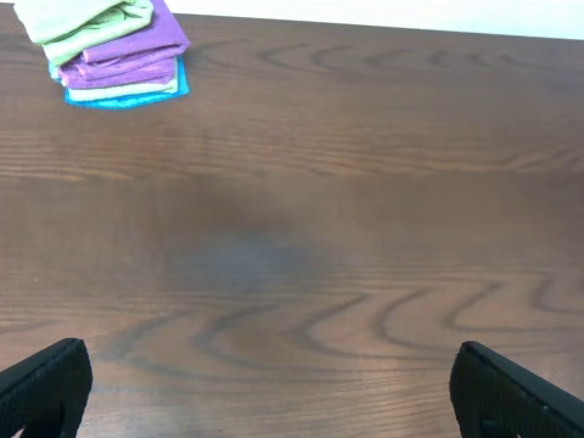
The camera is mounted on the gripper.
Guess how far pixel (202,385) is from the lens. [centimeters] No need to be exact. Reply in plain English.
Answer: Pixel (202,385) has a depth from the camera of 41 centimeters.
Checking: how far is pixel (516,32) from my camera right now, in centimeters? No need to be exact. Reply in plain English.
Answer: Pixel (516,32) appears at a camera distance of 87 centimeters.
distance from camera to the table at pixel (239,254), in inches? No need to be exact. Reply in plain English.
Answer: From the lens, the table at pixel (239,254) is about 19 inches away.
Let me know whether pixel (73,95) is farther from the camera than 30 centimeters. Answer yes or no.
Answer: Yes
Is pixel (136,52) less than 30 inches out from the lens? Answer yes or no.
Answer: Yes
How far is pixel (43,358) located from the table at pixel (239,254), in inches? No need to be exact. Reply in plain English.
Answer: The Euclidean distance from pixel (43,358) to the table at pixel (239,254) measures 16 inches.
